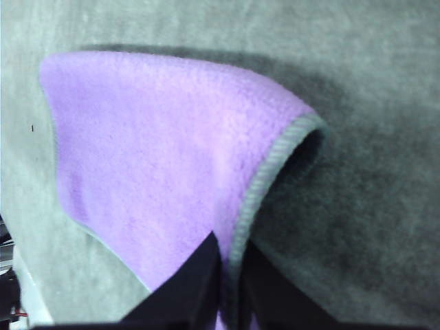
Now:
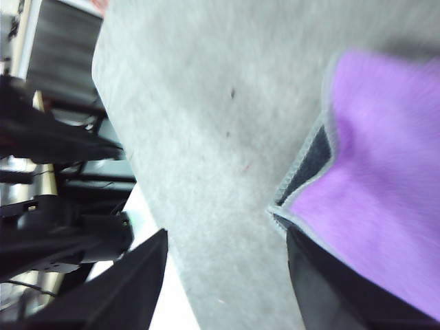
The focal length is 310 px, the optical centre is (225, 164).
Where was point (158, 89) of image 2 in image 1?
[6, 152]
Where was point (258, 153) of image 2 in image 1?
[49, 162]
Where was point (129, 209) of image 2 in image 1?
[14, 265]
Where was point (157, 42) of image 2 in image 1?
[0, 116]
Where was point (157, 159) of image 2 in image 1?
[15, 209]
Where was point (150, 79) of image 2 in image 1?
[3, 147]
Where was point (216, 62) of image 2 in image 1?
[23, 110]
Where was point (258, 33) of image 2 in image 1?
[33, 77]
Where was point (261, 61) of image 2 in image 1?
[37, 95]
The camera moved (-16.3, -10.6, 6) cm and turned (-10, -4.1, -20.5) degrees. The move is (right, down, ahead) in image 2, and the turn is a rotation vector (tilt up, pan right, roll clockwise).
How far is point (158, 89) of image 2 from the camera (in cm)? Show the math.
In image 1: (6, 152)
Lens distortion: small
With the camera's turn undone = (6, 152) rotated by (10, 4.1, 20.5) degrees = (56, 27)
Shift in x = 56 - 158 = -102 px
Pixels from centre = 56 - 225 = -169 px
Depth = (focal length · move right - pixels from centre · move ahead) / shift = (310 · (-16.3) - (-169) · 6) / (-102) = (-5053 - (-1014)) / (-102) = -4039 / (-102) = 39.6 cm
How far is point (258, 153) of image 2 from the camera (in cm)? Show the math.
In image 1: (49, 162)
Lens distortion: small
With the camera's turn undone = (49, 162) rotated by (10, 4.1, 20.5) degrees = (93, 51)
Shift in x = 93 - 258 = -165 px
Pixels from centre = 93 - 225 = -132 px
Depth = (focal length · move right - pixels from centre · move ahead) / shift = (310 · (-16.3) - (-132) · 6) / (-165) = (-5053 - (-792)) / (-165) = -4261 / (-165) = 25.8 cm
